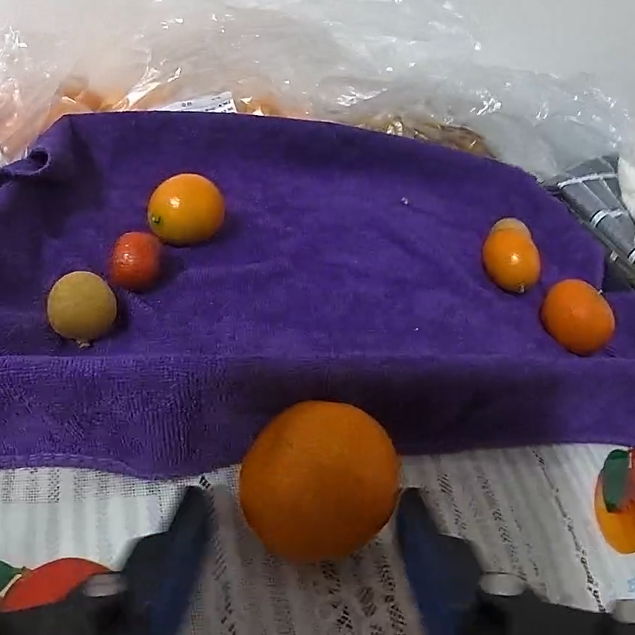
> If the two objects were actually the same size, which would look smaller in the image, the big orange near x=318, y=474 or the red fruit near x=134, y=264?
the red fruit
> With a barrier placed midway between the red fruit near x=134, y=264 and the big orange near x=318, y=474, which side of it in the image, right or left, would the arm reach to grab the big orange near x=318, y=474?
right
> To put the red fruit near x=134, y=264 on the opposite side of the big orange near x=318, y=474 in the camera's view, should it be moved right or left?
right
> Would a camera move just long enough to touch the red fruit near x=134, y=264 be too short to touch the big orange near x=318, y=474?
no
> Would it be a mistake to say the red fruit near x=134, y=264 is smaller than the big orange near x=318, y=474?
no
